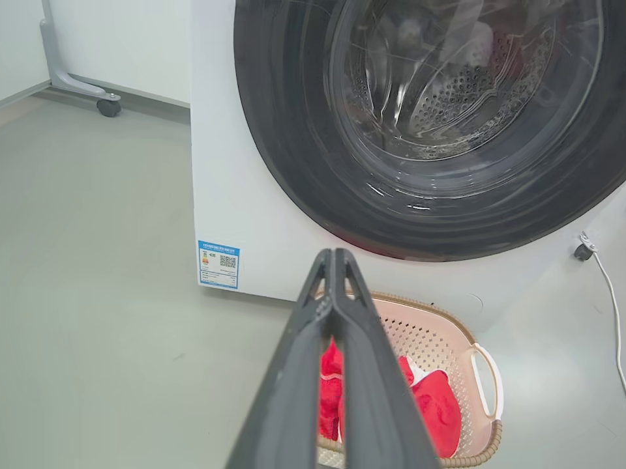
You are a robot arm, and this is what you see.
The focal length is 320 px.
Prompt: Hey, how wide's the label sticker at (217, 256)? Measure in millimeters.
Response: 71 millimeters.

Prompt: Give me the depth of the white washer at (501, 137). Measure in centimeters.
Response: 43.0 centimeters.

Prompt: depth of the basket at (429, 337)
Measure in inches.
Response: 21.7 inches.

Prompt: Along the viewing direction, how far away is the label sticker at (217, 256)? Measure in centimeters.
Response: 54.8 centimeters.

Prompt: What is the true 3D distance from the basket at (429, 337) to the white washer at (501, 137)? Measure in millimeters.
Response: 337 millimeters.

